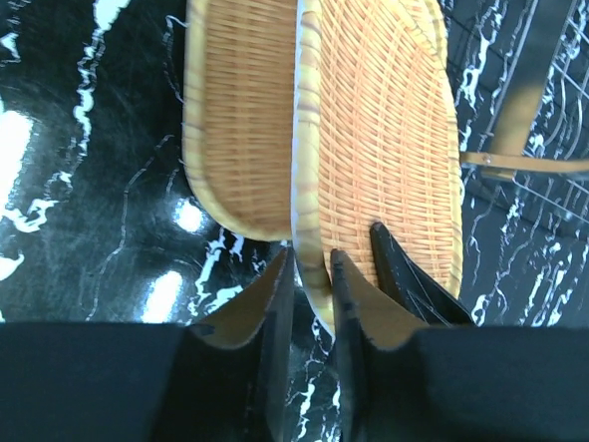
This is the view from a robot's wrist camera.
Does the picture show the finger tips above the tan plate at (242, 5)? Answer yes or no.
no

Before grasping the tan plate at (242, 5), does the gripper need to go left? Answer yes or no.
yes

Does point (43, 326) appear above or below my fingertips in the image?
below

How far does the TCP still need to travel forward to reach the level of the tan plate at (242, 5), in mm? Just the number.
151

